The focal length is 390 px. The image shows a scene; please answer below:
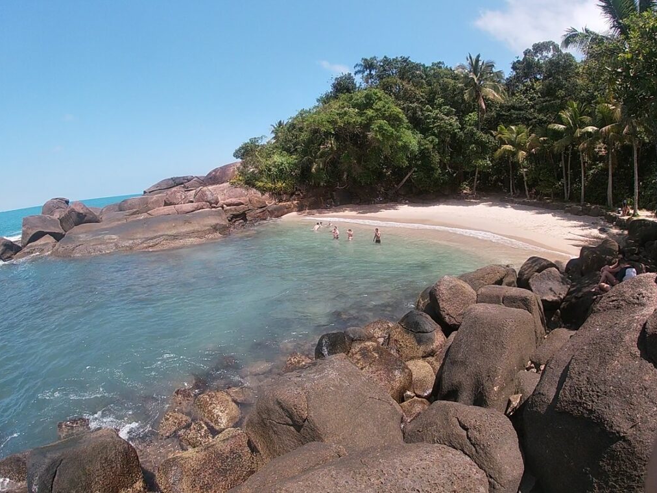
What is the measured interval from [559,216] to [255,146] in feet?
97.1

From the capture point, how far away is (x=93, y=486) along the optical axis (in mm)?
5284

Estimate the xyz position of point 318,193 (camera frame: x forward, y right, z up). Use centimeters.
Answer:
(4053, -100, 546)

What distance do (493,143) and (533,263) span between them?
23.5 metres

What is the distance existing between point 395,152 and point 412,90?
9.01 meters

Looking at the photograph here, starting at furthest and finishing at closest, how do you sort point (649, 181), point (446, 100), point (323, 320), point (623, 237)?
point (446, 100) > point (649, 181) > point (623, 237) > point (323, 320)

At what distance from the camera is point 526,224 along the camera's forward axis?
2431cm

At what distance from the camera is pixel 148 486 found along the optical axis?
6296mm

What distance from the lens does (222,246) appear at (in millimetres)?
27135

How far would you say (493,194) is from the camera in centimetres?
3670

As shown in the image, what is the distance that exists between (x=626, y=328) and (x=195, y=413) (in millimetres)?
7952

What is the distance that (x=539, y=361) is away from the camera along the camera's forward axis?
6.78 metres

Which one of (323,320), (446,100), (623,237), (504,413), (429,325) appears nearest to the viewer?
(504,413)

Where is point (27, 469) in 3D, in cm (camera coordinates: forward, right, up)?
(556, -426, -316)

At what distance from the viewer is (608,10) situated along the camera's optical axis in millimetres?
19274

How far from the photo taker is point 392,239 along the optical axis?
25.3 meters

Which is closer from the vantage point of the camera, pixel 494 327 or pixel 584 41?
pixel 494 327

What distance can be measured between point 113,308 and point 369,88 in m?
27.6

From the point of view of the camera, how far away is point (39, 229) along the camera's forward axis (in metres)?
31.4

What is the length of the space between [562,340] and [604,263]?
6248 mm

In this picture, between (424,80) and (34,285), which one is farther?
(424,80)

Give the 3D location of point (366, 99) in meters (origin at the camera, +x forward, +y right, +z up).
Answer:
(33.00, 3.16, 12.34)
